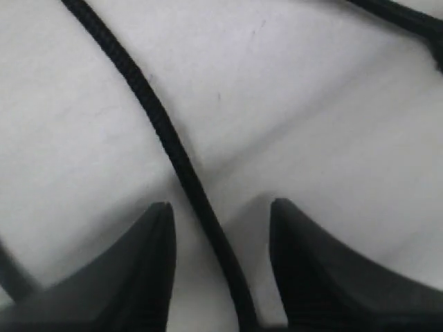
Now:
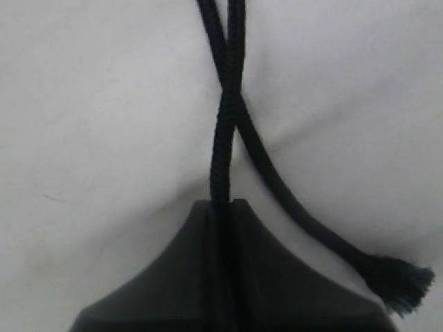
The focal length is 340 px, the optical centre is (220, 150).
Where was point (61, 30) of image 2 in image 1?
out of view
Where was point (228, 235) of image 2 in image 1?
on the gripper
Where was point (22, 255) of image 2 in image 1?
out of view
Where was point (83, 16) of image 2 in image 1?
out of view
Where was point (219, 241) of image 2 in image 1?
on the gripper
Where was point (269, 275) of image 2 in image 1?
on the gripper
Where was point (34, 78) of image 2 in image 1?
out of view
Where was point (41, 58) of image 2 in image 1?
out of view
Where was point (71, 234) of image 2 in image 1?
out of view
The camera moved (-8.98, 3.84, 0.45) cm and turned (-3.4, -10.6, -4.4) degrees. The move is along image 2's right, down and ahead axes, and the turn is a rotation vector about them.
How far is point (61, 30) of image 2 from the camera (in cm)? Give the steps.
Match in image 1: out of view, so can't triangulate
Depth by eye ≈ 14.2 cm
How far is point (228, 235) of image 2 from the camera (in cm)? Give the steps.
Match in image 1: it moves with the camera, so can't triangulate
Depth by eye ≈ 9.5 cm
